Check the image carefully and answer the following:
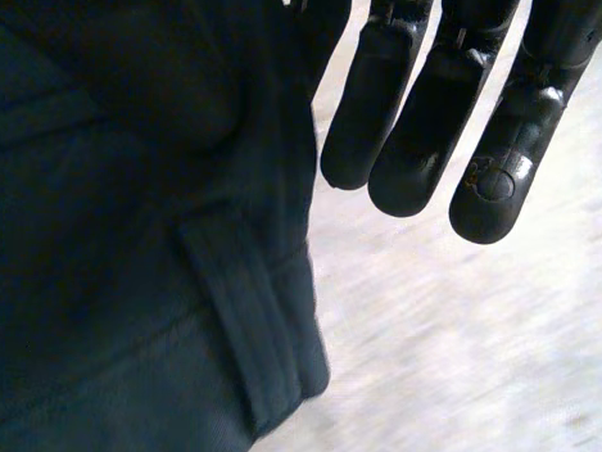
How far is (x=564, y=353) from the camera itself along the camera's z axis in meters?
0.58

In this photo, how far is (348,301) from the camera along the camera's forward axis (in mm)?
545

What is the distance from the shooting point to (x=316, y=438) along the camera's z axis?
1.611 ft

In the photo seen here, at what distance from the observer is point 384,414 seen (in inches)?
20.11

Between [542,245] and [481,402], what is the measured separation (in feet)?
0.72

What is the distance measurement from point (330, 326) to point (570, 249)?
342 millimetres

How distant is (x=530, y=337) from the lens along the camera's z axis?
575mm

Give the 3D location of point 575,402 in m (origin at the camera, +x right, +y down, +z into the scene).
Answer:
(0.315, 0.203, 0.558)

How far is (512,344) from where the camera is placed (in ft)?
1.86

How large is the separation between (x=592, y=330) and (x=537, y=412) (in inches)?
5.32

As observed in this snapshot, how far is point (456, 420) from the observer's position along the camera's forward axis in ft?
1.71

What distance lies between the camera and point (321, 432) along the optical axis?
49.4 centimetres

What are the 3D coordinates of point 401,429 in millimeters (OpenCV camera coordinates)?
(102, 208, 509)

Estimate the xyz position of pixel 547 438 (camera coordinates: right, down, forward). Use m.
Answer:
(0.270, 0.234, 0.536)

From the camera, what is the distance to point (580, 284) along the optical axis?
0.62 meters
